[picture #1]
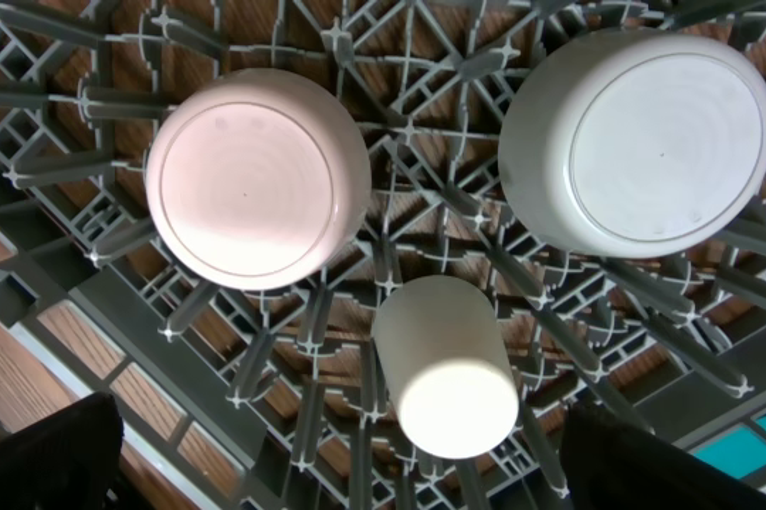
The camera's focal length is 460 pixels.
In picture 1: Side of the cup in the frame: left.
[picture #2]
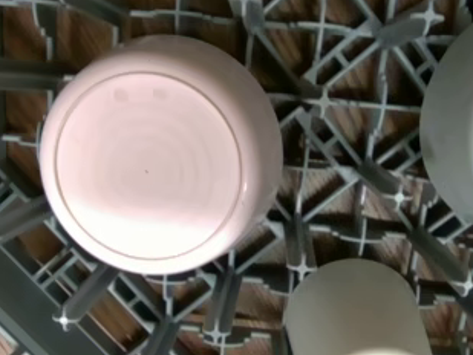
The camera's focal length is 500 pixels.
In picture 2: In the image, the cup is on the left.
